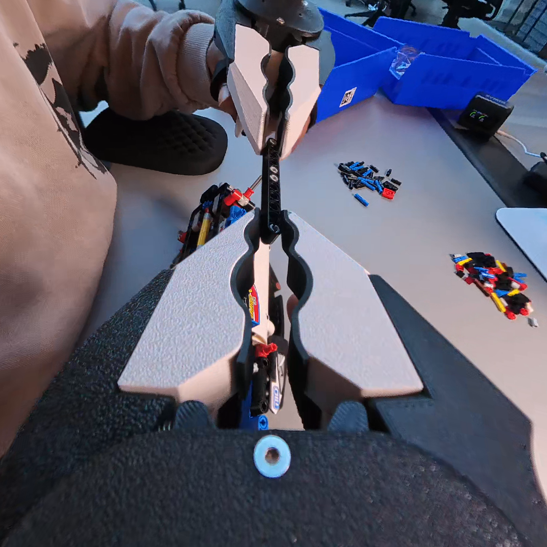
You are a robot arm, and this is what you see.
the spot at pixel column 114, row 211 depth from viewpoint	13.1 inches
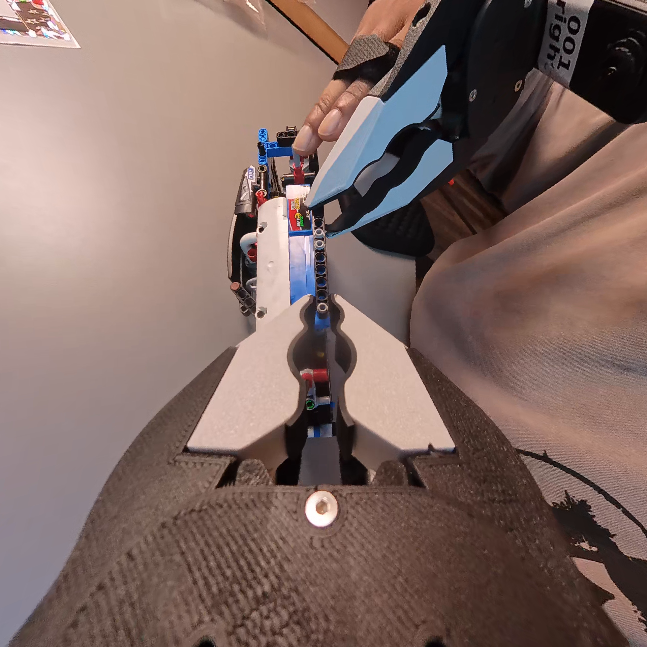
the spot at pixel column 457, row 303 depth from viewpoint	12.6 inches
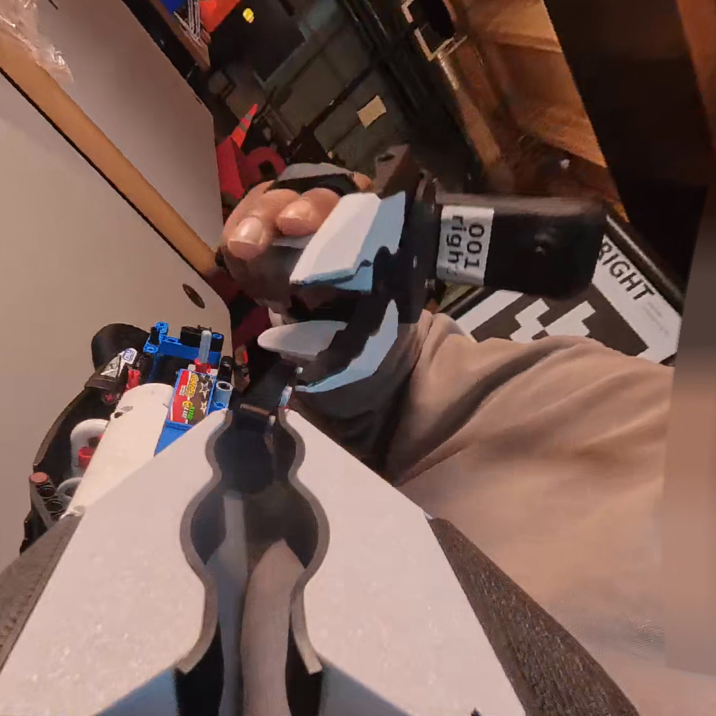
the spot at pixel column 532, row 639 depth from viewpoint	2.9 inches
